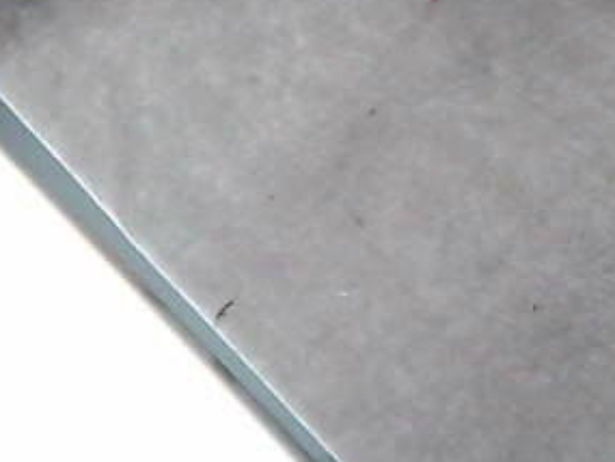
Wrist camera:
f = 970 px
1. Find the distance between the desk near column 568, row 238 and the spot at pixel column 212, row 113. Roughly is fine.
Best guess: 16 centimeters.
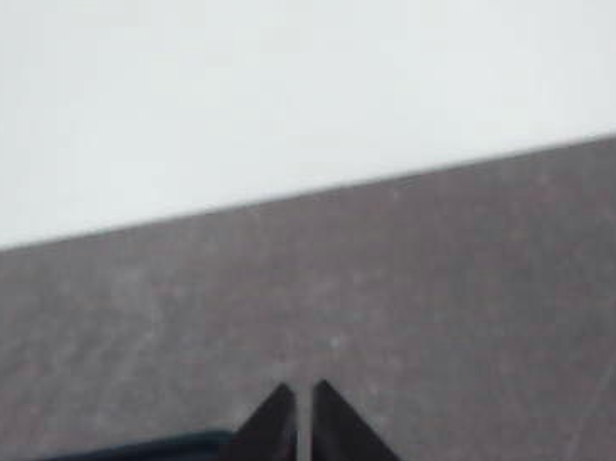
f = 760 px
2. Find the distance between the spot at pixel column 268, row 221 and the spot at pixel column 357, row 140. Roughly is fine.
Best guess: 12 centimeters.
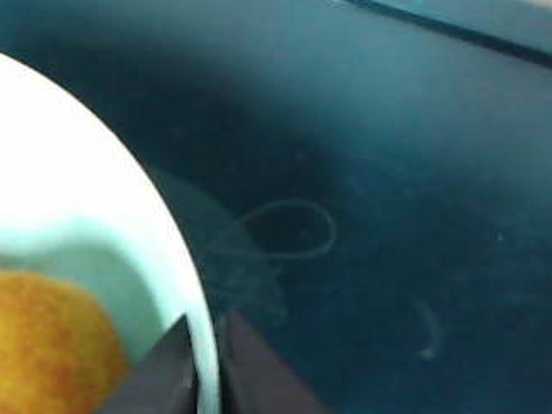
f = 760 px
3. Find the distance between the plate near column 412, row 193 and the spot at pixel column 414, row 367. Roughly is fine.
Best guess: 4 centimeters.
